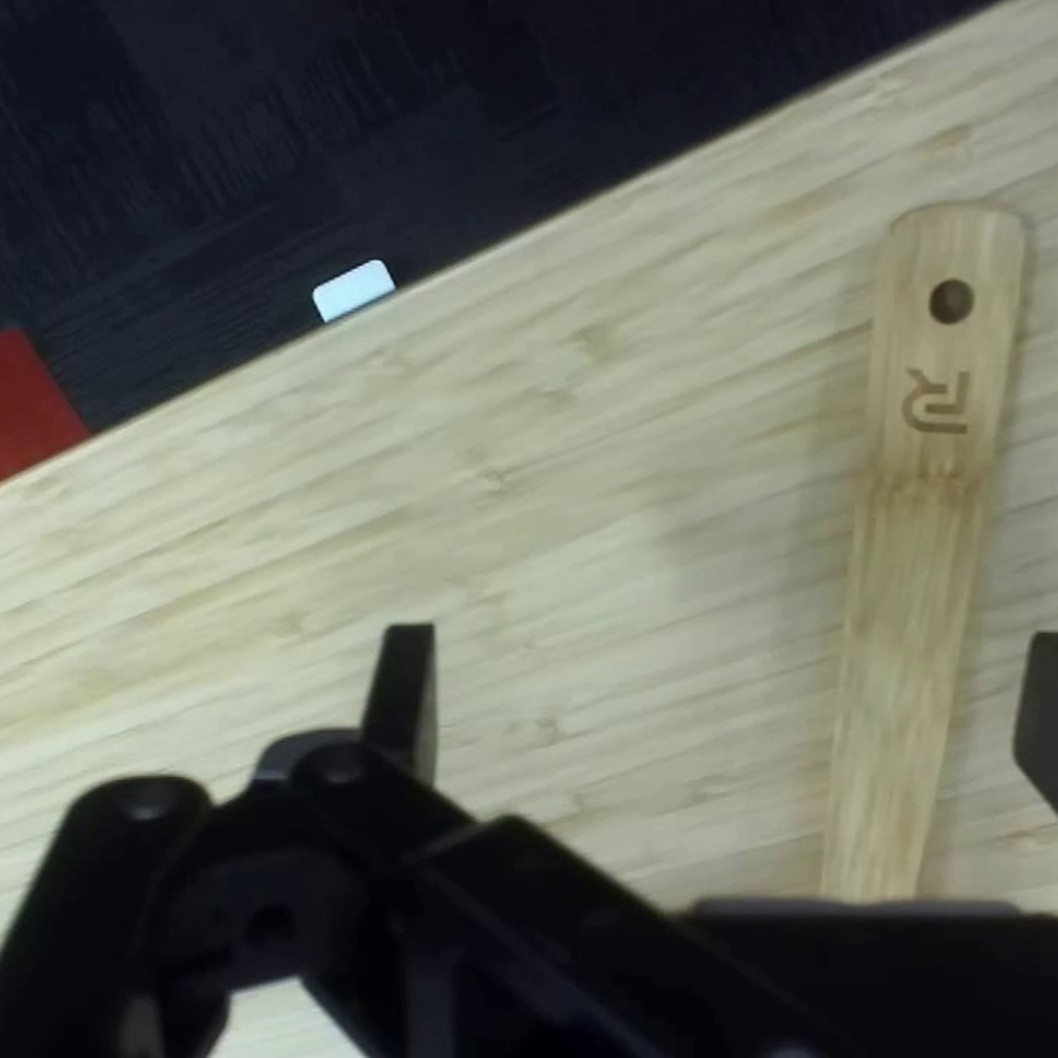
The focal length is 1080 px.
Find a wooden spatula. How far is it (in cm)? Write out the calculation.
Pixel: (949, 266)
Edge pixels: (853, 544), (977, 560)
Apparent span = sqrt((977 - 853)^2 + (560 - 544)^2) = 125 px
Real span: about 2.3 cm
Depth = focal length * real span / apparent span = 1080 * 2.3 / 125 = 19.9 cm
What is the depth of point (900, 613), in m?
0.215
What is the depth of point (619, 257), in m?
0.214
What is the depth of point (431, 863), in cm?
9.2
